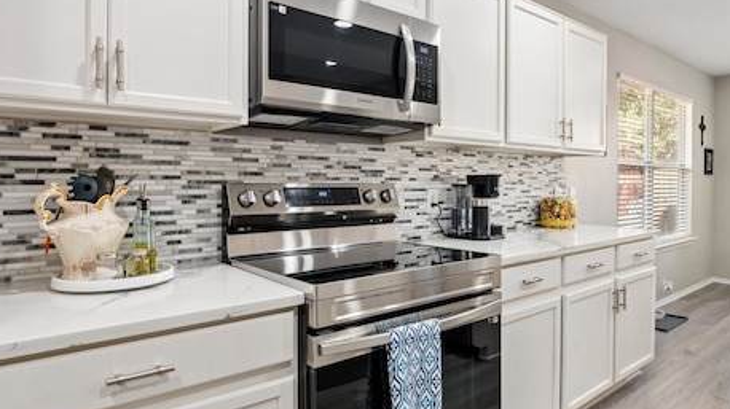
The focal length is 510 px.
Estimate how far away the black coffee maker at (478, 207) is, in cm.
261.5
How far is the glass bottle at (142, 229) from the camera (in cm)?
156.0
